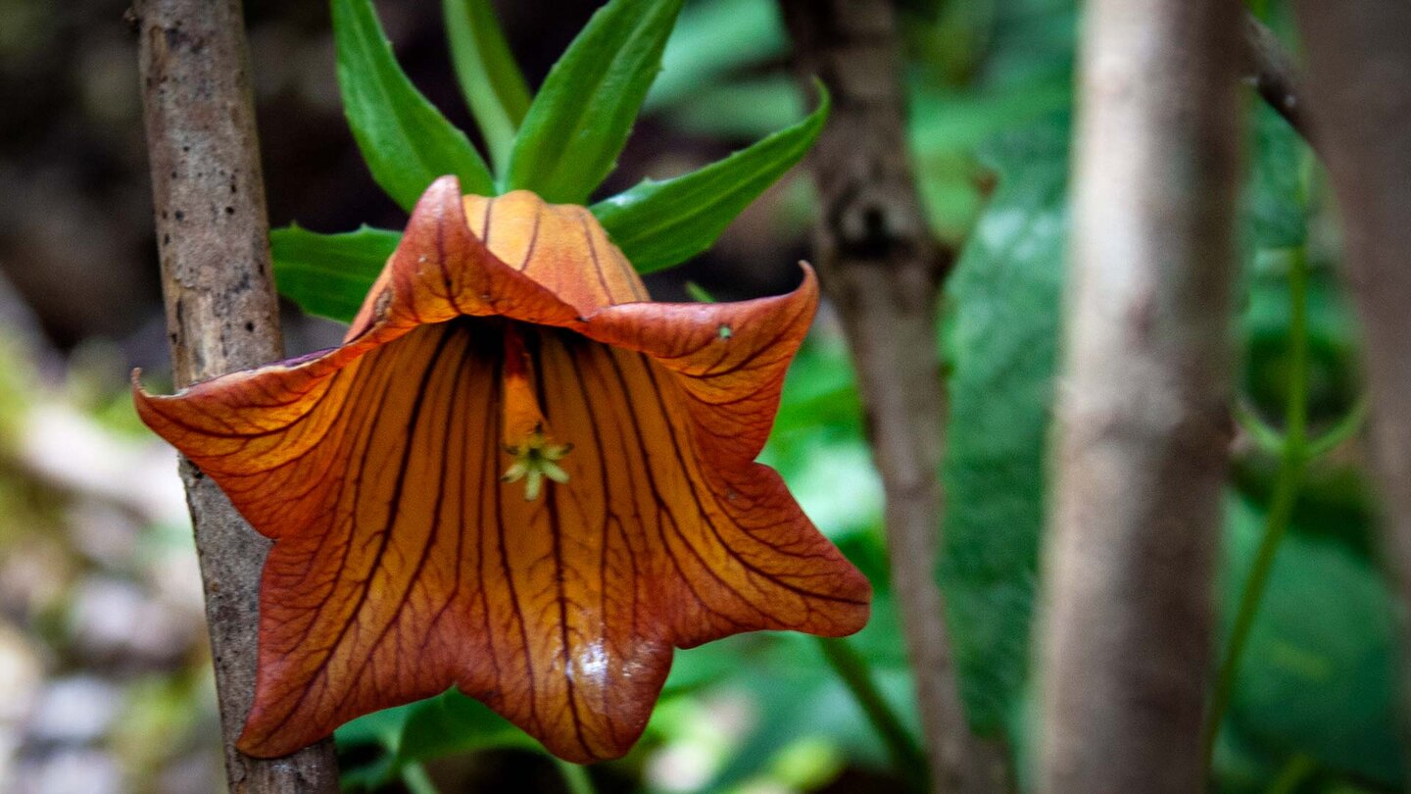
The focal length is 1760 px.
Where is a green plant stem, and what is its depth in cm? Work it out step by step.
Position in the image: (1280, 495)
Endpoints: (1208, 766), (1301, 249)
Size in the image = sqrt((1301 - 1208)^2 + (766 - 249)^2) = 525 px
Physical size: about 4.8 cm
Depth = focal length * physical size / size in the image = 1760 * 4.8 / 525 = 16.1 cm
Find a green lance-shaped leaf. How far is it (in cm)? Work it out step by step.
Position in the image: (702, 197)
Endpoints: (619, 245), (826, 121)
Size in the image = sqrt((826 - 619)^2 + (245 - 121)^2) = 241 px
Physical size: about 1.9 cm
Depth = focal length * physical size / size in the image = 1760 * 1.9 / 241 = 13.9 cm
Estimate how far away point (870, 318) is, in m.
0.163
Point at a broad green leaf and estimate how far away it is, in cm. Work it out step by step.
Position in the image: (1003, 416)
Endpoints: (978, 729), (1025, 131)
Size in the image = sqrt((1025 - 978)^2 + (729 - 131)^2) = 600 px
Physical size: about 5.0 cm
Depth = focal length * physical size / size in the image = 1760 * 5.0 / 600 = 14.7 cm
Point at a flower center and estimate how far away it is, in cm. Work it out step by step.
Position in the image: (526, 424)
Endpoints: (509, 325), (538, 498)
Size in the image = sqrt((538 - 509)^2 + (498 - 325)^2) = 175 px
Physical size: about 1.4 cm
Depth = focal length * physical size / size in the image = 1760 * 1.4 / 175 = 14.1 cm
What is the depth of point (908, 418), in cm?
16.3
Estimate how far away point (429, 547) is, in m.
0.134
